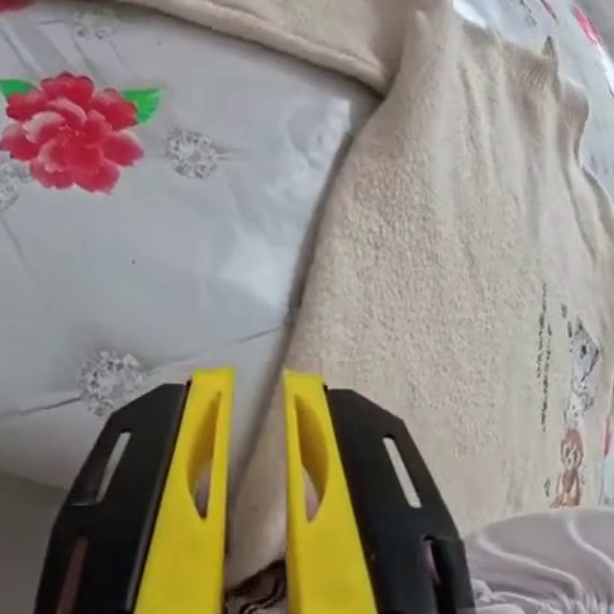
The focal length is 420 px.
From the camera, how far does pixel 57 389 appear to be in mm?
189

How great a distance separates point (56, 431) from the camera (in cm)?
18.8

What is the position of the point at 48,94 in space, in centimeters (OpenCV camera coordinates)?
(-15.1, -13.6, 21.4)

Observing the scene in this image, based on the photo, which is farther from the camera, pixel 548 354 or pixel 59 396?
pixel 548 354

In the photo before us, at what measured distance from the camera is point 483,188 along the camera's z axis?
44.7 centimetres

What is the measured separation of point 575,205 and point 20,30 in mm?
714

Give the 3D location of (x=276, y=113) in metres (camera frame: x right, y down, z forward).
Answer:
(-0.021, -0.147, 0.309)

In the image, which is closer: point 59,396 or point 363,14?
point 59,396

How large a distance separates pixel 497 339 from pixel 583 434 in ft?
0.890

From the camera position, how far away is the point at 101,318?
0.682ft

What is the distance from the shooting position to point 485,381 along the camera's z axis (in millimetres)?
380

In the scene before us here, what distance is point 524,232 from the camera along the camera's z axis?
0.484 metres

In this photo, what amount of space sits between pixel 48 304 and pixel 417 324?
26.0cm

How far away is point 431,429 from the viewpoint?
32.0 cm

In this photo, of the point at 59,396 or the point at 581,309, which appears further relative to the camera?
the point at 581,309

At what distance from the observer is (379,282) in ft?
1.037

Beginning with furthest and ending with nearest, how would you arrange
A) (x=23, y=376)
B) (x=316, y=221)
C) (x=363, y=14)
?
(x=363, y=14) > (x=316, y=221) > (x=23, y=376)

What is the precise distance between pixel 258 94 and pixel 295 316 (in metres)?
0.172

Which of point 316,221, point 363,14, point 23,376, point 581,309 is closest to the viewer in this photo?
point 23,376

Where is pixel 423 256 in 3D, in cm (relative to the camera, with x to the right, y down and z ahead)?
(9.8, -4.4, 35.2)

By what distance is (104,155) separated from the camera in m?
0.228

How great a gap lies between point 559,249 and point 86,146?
56.8 cm

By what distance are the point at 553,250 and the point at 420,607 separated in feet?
1.884
